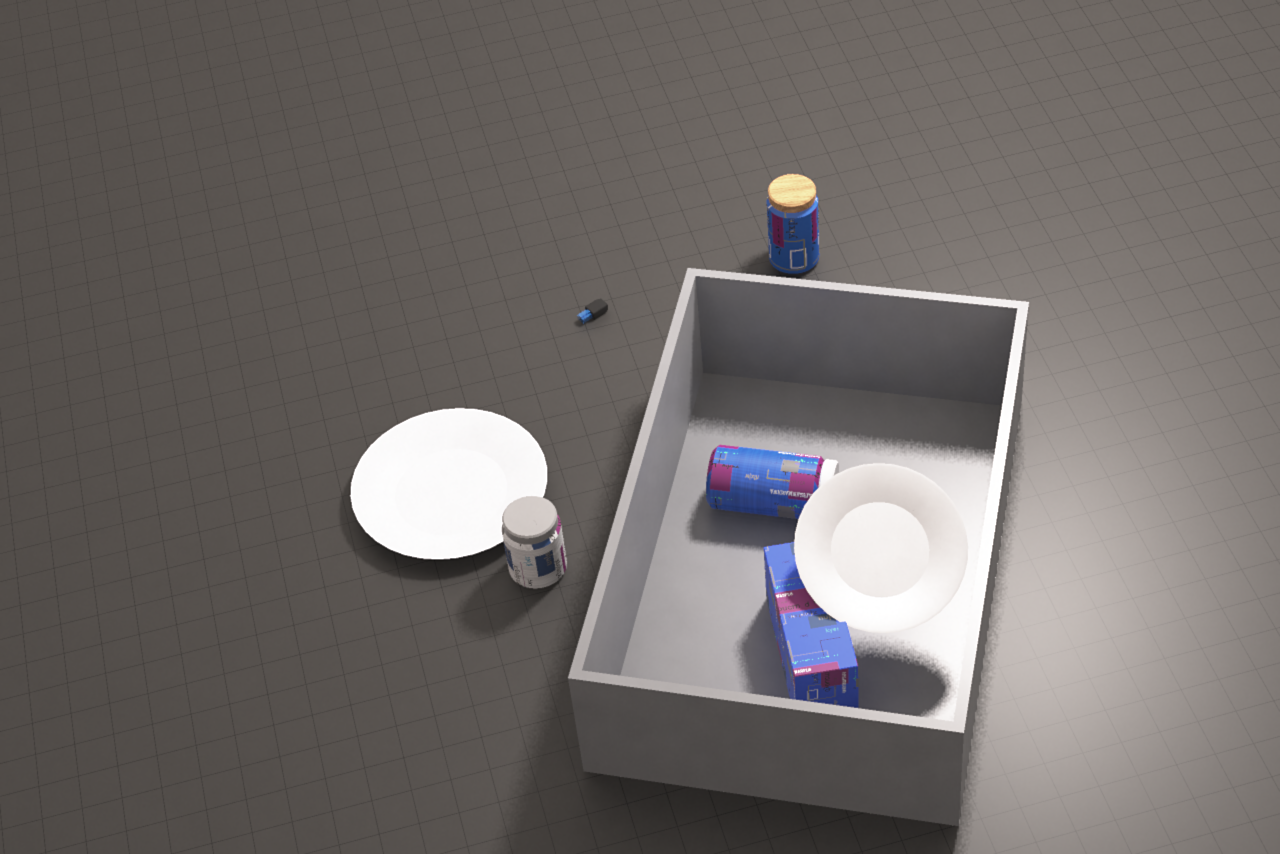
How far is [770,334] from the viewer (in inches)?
107.43

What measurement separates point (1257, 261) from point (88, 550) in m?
1.482

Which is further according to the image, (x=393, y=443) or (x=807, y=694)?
(x=393, y=443)

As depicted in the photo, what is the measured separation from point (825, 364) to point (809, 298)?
0.111 metres

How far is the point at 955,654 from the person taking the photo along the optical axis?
2.495 metres

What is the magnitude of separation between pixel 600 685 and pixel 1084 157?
1.135m

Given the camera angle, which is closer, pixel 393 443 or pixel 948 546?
pixel 948 546

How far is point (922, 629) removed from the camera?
8.271 feet

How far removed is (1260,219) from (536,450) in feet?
3.227

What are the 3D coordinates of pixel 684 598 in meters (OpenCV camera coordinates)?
(0.050, 0.194, 2.575)

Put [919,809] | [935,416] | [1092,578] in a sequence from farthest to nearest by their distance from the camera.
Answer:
1. [935,416]
2. [1092,578]
3. [919,809]

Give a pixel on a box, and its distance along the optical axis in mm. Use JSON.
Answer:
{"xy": [808, 636], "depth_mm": 2411}

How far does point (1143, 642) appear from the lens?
98.05 inches

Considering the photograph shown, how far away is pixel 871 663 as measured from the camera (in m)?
2.495

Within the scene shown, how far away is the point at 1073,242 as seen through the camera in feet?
9.560

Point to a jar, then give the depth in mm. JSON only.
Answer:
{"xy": [764, 480], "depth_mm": 2594}

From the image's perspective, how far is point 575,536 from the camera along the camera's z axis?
265.1 cm

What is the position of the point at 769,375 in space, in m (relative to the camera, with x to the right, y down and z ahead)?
(0.158, -0.063, 2.783)

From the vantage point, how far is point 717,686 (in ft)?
8.170
